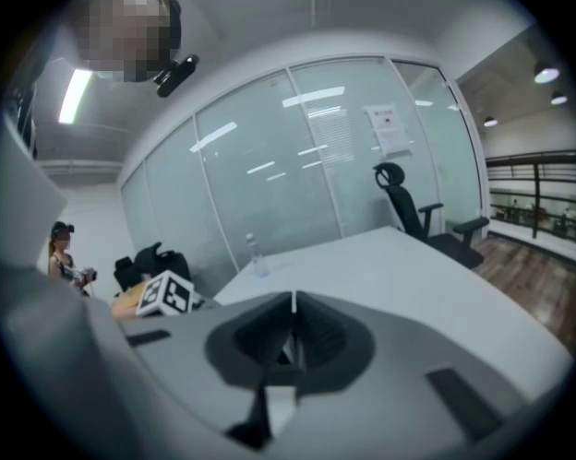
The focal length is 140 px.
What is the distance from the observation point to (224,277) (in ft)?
4.787

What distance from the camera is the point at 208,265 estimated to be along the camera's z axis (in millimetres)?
1468

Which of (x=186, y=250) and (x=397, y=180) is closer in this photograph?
(x=397, y=180)

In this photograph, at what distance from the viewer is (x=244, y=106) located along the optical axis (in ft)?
3.318

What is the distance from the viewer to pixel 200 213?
4.358 ft

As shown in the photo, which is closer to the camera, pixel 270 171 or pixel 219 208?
pixel 270 171

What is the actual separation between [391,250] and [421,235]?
27.7 centimetres

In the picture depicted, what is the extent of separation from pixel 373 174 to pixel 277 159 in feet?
2.656

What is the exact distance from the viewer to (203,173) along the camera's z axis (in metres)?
1.226

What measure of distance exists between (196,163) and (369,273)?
1.694 meters

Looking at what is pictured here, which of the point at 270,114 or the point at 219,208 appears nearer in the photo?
the point at 270,114

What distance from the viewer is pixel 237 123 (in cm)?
106.1

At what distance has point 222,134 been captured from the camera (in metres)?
1.104

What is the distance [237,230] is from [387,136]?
1.592 m

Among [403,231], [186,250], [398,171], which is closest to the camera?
[398,171]

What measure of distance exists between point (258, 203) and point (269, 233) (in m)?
0.288

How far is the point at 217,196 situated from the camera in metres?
1.252

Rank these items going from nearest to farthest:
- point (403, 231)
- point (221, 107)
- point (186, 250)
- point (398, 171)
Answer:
1. point (398, 171)
2. point (403, 231)
3. point (221, 107)
4. point (186, 250)

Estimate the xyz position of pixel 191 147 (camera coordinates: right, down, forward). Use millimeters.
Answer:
(-1041, -868, 1190)

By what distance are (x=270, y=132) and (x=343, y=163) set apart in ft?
2.204

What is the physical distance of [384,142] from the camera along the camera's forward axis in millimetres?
893

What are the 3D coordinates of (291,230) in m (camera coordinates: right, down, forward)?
(0.028, 0.000, 1.199)

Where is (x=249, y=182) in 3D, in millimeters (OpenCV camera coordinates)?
(-340, -422, 1166)
